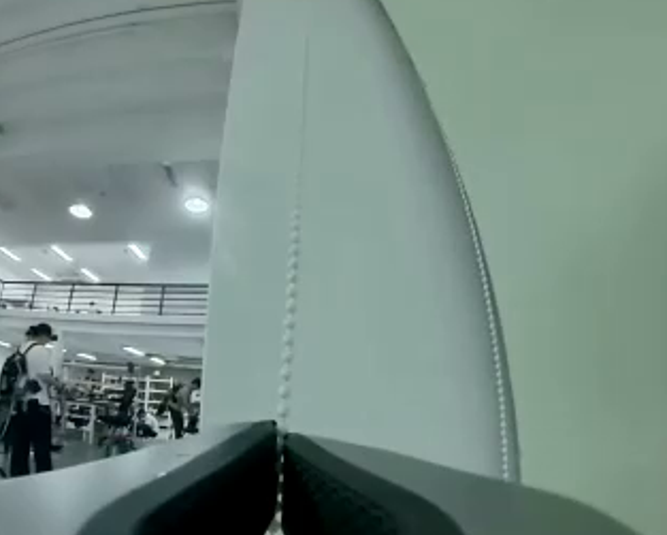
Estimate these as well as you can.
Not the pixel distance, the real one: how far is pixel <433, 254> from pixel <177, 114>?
1.84 m.
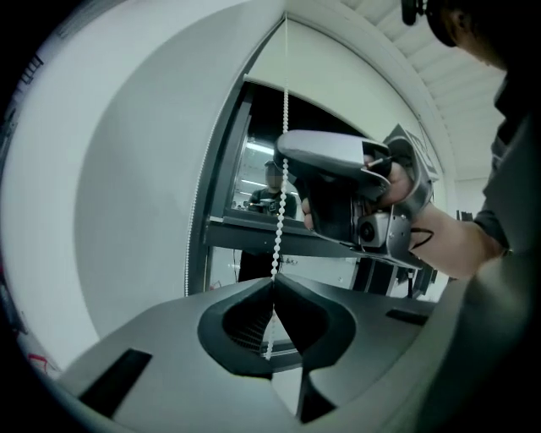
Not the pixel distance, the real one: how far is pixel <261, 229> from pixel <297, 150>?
0.27 m.
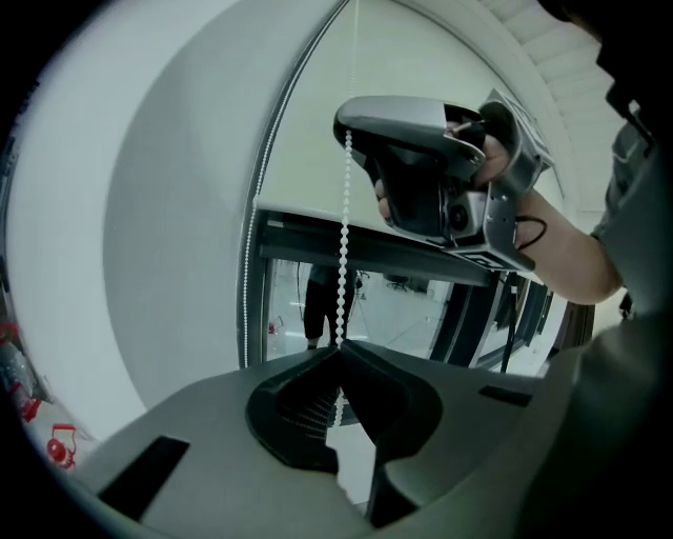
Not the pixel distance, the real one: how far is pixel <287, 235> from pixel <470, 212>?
0.31 m.
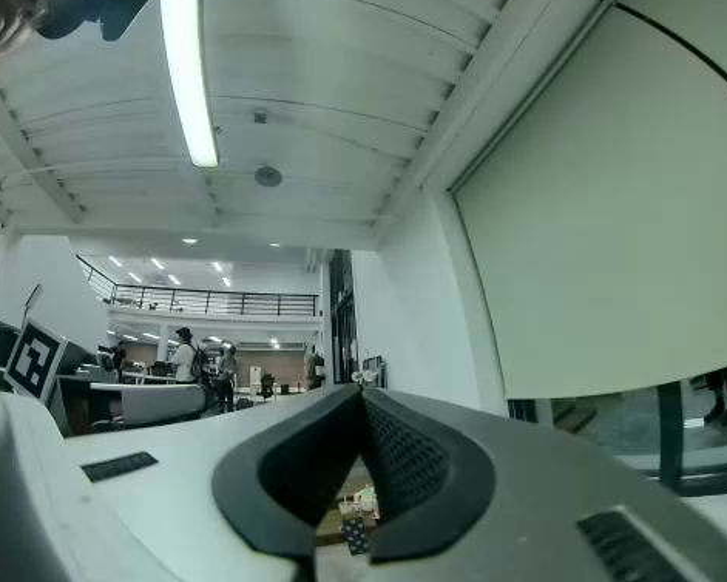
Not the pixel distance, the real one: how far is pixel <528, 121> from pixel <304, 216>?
2.07 m.
